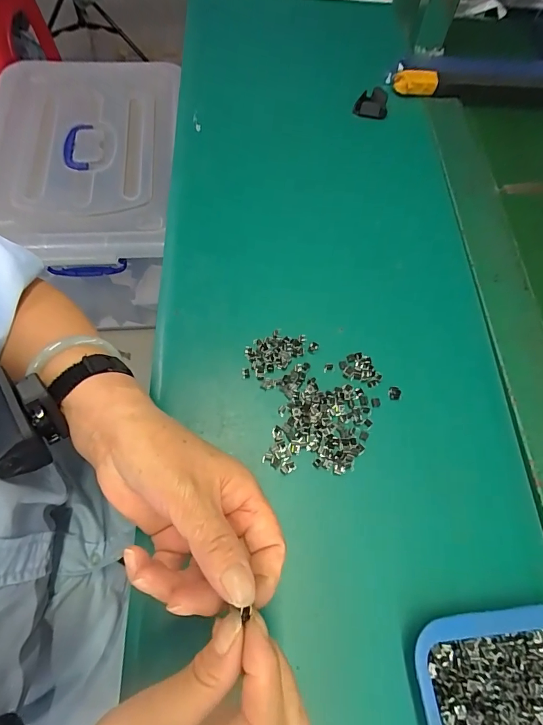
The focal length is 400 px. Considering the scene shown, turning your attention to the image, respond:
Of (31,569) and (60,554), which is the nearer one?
(31,569)

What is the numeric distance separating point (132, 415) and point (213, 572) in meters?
0.09

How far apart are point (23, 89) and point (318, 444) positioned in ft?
4.17

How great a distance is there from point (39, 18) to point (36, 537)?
1.72 metres

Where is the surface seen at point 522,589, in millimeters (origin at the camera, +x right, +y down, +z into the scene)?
(184, 167, 294)

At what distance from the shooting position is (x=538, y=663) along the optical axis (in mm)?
247

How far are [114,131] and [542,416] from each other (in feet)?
3.63

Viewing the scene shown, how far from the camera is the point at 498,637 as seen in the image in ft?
0.83

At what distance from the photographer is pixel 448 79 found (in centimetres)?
51.1

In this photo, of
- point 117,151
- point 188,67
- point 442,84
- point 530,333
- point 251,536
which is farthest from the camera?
point 117,151

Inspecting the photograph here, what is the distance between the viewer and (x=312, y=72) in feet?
2.45

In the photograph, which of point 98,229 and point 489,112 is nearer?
point 489,112

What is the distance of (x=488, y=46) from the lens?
0.69 m

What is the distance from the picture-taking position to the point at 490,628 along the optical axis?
9.99 inches

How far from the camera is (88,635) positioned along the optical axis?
348 millimetres

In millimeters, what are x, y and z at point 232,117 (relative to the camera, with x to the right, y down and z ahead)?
(-80, -489, 804)

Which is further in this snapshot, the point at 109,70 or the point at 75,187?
the point at 109,70

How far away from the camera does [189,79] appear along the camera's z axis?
718mm

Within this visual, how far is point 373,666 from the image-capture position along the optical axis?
29.1cm

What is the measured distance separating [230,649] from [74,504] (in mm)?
236

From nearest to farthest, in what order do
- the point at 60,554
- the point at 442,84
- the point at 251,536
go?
the point at 251,536, the point at 60,554, the point at 442,84

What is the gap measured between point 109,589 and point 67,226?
0.76 m

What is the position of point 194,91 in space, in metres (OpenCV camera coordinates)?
(-0.145, -0.498, 0.740)
